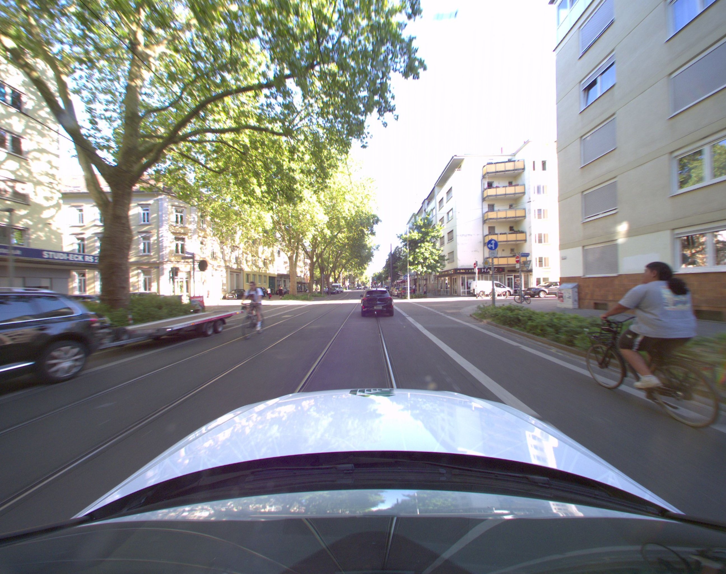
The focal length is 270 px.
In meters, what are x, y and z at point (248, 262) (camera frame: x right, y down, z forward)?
(-21.12, -4.03, 47.76)

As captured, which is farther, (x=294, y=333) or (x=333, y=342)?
(x=294, y=333)

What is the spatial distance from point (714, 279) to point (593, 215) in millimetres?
6118

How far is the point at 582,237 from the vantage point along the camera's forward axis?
1385 cm

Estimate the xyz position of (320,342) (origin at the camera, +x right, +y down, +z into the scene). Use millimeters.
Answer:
(-1294, 1560, 7457)

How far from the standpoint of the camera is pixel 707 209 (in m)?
8.76

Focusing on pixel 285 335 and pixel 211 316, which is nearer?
pixel 285 335

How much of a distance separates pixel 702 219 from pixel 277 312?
784 inches

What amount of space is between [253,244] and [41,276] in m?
33.9

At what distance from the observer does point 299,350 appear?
21.7 feet

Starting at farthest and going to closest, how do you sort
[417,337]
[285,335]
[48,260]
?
1. [48,260]
2. [285,335]
3. [417,337]

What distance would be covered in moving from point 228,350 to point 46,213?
71.7 feet

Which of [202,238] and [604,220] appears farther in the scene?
[202,238]

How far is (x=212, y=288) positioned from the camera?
36.9 metres

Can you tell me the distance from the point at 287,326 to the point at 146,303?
629 centimetres

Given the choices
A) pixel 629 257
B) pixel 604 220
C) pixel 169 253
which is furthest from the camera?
pixel 169 253

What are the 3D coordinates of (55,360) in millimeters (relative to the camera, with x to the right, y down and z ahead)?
(-5489, 1305, 4765)

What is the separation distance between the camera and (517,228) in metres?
33.4

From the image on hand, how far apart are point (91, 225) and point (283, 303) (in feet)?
79.1

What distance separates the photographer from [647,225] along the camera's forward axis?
10598 mm

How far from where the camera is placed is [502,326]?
992 centimetres

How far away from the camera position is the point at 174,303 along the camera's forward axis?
12167 millimetres

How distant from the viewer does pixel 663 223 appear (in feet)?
32.9
